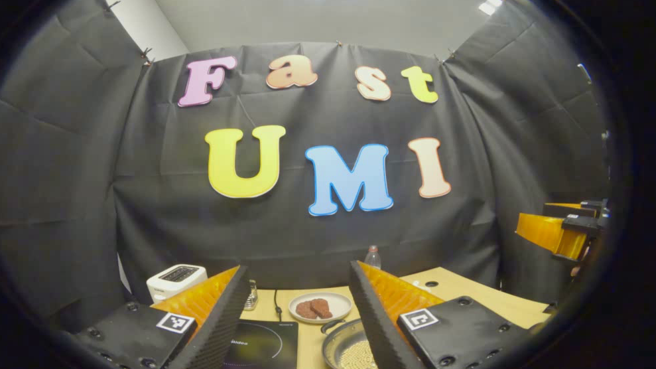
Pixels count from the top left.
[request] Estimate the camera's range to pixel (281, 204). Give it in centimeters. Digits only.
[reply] 81.5
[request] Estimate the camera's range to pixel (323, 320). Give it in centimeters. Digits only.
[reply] 51.9
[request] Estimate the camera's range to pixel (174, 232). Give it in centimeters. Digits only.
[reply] 69.6
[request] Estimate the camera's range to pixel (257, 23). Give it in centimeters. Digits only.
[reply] 162.3
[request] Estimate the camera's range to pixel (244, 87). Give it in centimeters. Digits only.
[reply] 87.4
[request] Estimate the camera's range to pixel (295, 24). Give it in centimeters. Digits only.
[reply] 172.9
